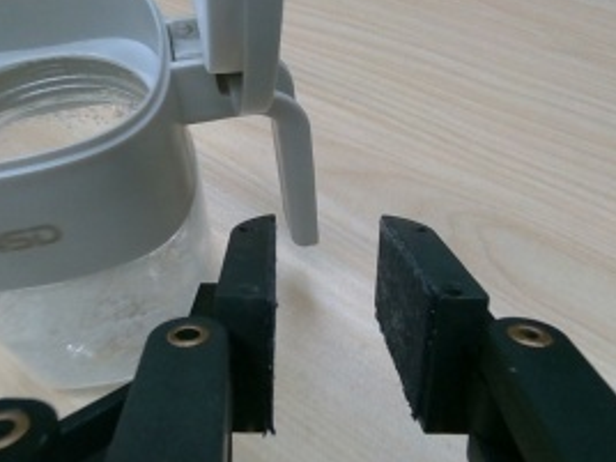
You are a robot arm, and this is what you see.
Q1. Which of the slim grey lever seen at 295,168 and the jar seen at 17,180 is the camera farther from? Use a full sentence.
A1. Seen from the camera, of the slim grey lever seen at 295,168 and the jar seen at 17,180 the further one is the slim grey lever.

Q2. Give the depth of the spot at 601,283 relative to the camera. Use a full sentence.
A2. In this image, the depth of the spot at 601,283 is roughly 199 mm.

Q3. How far back from the lens is the spot at 178,226? Use a full sentence.
A3. The camera is separated from the spot at 178,226 by 123 mm.

Q4. Does the camera see the spot at 516,51 from a shorter distance than the spot at 375,396? Write 1 for yes and 0 for no.
A4. 0

